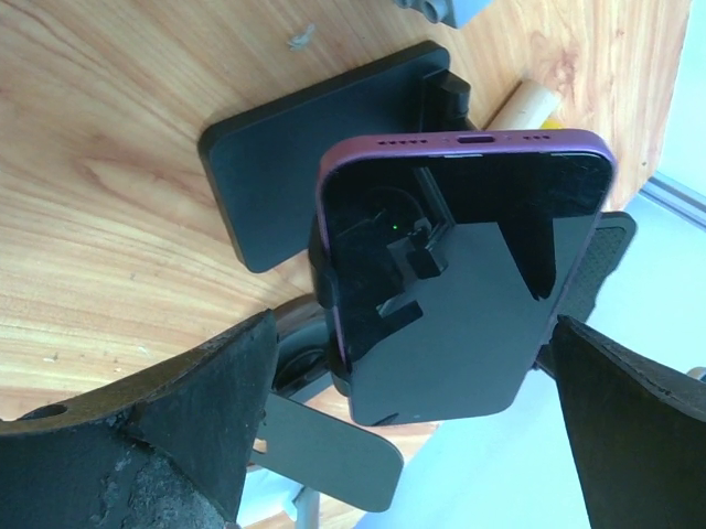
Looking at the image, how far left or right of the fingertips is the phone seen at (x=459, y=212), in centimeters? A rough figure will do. 1cm to the right
